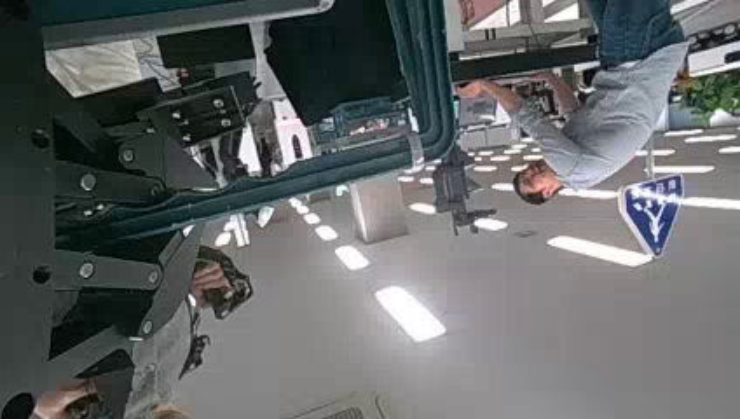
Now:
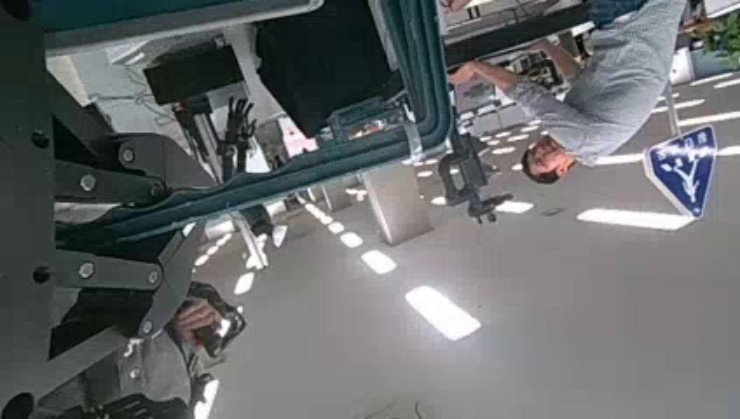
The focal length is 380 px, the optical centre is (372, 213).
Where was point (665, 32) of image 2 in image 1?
[662, 83]
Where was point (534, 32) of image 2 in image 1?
[542, 62]
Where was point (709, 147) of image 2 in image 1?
[676, 194]
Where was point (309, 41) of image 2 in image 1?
[326, 32]
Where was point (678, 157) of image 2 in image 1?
[648, 199]
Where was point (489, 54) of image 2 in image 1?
[499, 76]
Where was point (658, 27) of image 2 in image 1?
[657, 78]
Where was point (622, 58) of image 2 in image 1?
[620, 100]
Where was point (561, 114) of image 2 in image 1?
[557, 141]
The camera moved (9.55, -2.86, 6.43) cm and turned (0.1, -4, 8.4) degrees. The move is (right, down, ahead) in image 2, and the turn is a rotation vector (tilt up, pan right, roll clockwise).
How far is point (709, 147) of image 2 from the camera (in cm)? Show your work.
Match in image 1: (676, 194)
Lens distortion: small
With the camera's turn undone = (676, 194) rotated by (-0.1, 4, -8.4) degrees = (715, 145)
Shift in x = 715 - 709 = 6 px, too small to triangulate
Depth ≈ 219.1 cm
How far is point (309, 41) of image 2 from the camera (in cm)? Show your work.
Match in image 1: (326, 32)
Lens distortion: small
With the camera's turn undone = (326, 32) rotated by (-0.1, 4, -8.4) degrees = (327, 41)
Shift in x = 327 - 309 = 18 px
Pixels from centre = 327 - 372 = -45 px
Depth = (focal length · move right - pixels from centre · move ahead) / shift = (380 · 9.55 - (-45) · 6.43) / 18 = (3629 - (-289.35)) / 18 = 3918.35 / 18 = 217.7 cm
